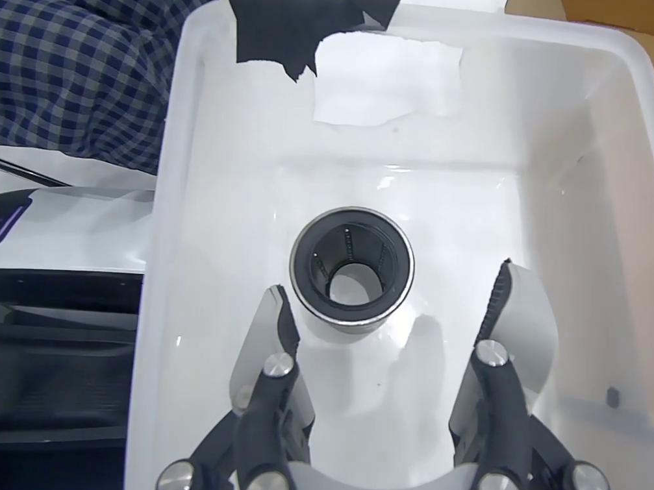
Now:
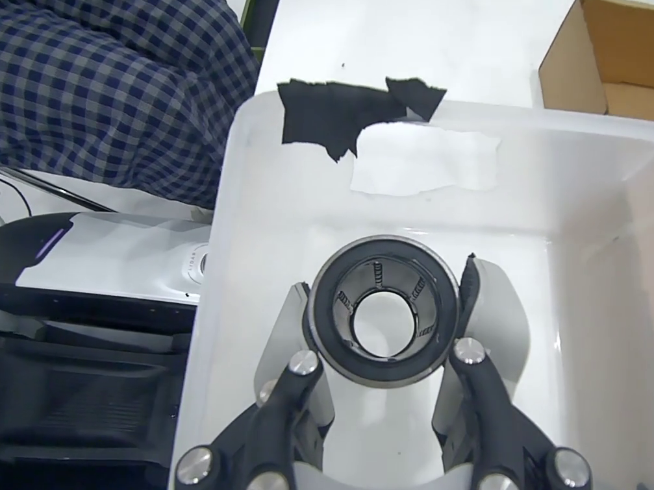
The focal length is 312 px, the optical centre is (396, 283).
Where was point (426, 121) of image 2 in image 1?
[384, 28]
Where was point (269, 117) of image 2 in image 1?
[220, 30]
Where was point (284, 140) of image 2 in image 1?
[239, 59]
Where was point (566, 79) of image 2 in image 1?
[531, 11]
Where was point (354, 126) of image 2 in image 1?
[310, 37]
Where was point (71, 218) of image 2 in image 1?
[30, 195]
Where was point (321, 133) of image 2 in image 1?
[277, 47]
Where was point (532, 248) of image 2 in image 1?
[502, 183]
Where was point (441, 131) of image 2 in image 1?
[402, 41]
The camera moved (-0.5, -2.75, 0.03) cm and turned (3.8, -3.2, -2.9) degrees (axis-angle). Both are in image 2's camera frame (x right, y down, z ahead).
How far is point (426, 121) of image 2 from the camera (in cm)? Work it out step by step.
Match in image 1: (384, 28)
Lens distortion: too large to triangulate
Depth ~ 13.0 cm
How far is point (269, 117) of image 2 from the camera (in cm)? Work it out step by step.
Match in image 1: (220, 30)
Lens distortion: too large to triangulate
Depth ~ 12.8 cm
